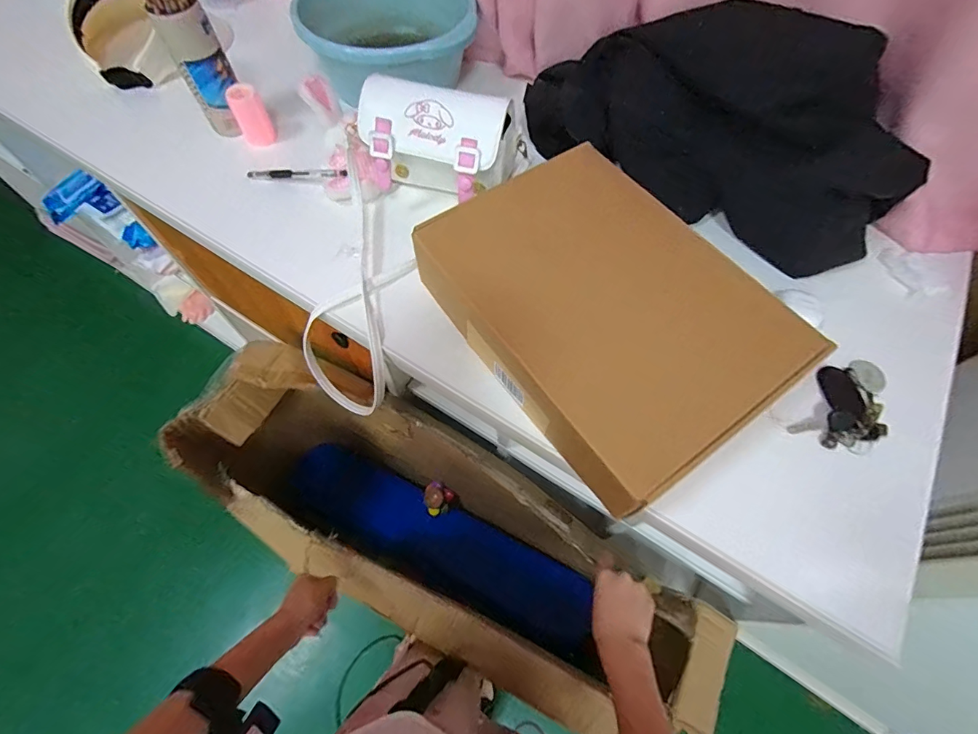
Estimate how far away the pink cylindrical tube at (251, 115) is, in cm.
66.5
